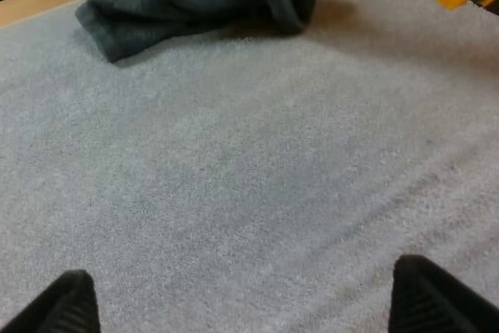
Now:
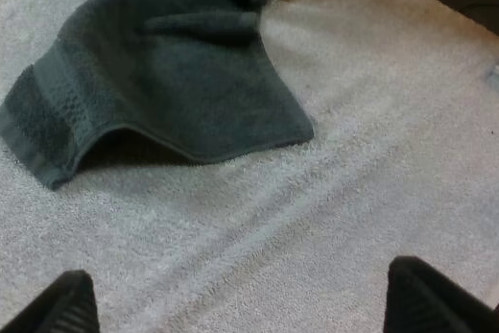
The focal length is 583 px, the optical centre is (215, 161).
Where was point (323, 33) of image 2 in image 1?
[445, 87]
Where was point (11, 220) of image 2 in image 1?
[137, 268]
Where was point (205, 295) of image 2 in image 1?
out of view
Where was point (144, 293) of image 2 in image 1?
out of view
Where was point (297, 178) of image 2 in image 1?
[419, 238]
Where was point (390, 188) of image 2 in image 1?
out of view
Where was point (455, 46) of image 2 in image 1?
out of view
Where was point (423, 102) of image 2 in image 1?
out of view
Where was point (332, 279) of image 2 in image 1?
out of view
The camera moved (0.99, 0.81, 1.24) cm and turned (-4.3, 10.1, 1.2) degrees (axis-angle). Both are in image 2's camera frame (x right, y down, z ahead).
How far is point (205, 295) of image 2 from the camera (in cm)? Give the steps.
In image 1: out of view, so can't triangulate
Depth ≈ 38.1 cm
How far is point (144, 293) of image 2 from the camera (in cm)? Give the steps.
In image 1: out of view, so can't triangulate
Depth ≈ 37.6 cm
